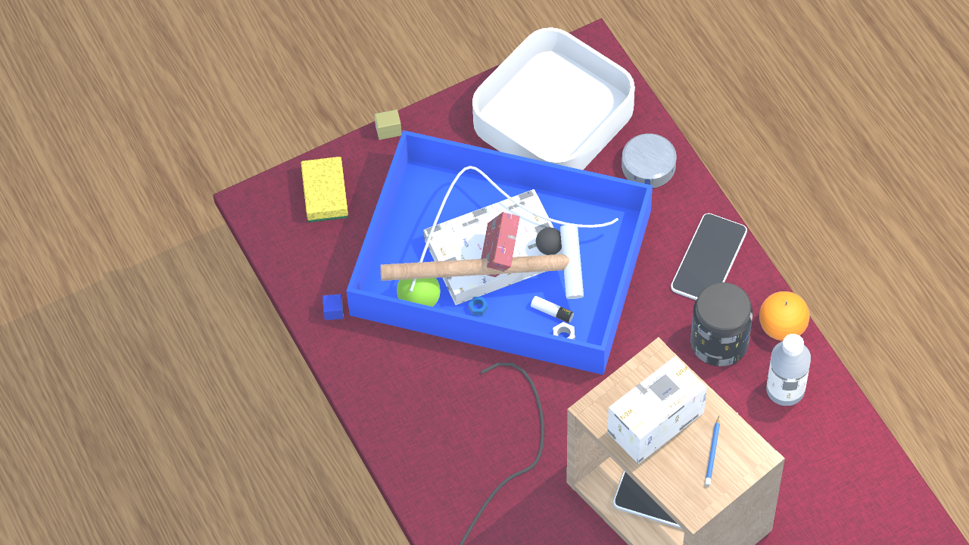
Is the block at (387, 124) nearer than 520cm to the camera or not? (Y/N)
Y
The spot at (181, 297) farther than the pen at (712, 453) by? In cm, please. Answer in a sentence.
Depth difference is 118cm.
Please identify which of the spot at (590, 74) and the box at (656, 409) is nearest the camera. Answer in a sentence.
I'd say the box at (656, 409).
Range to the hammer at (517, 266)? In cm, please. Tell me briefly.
About 382cm.
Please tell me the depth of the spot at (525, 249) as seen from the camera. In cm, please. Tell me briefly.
389cm or so.
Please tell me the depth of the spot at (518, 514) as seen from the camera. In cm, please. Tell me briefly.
Roughly 370cm.
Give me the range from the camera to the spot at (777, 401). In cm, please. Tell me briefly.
Roughly 378cm from the viewpoint.
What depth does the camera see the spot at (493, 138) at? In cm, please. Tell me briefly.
About 400cm from the camera.
